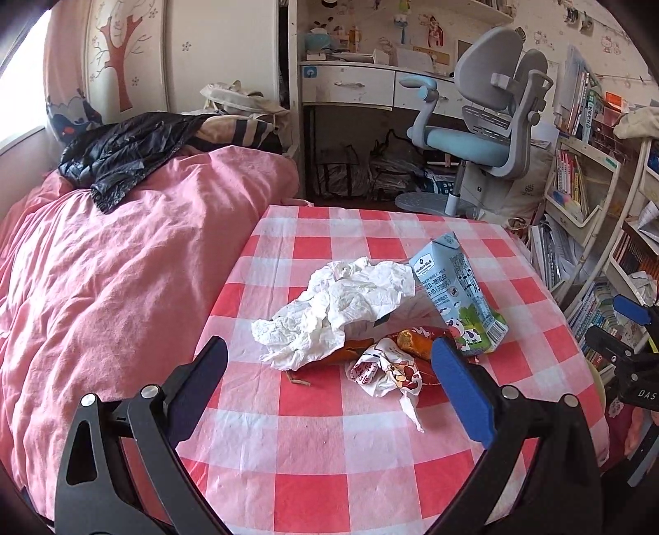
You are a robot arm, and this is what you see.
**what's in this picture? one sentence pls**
A gripper's view of a bedroom, with crumpled paper, wrappers and a drink carton on a checked tablecloth, next to a bed and in front of a desk with a swivel chair.

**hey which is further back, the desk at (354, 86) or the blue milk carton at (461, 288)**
desk

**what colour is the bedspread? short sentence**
The bedspread is pink.

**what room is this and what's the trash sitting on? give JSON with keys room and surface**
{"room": "bedroom", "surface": "table with a red-and-white checked cloth"}

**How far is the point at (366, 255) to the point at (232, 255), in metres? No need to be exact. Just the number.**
0.20

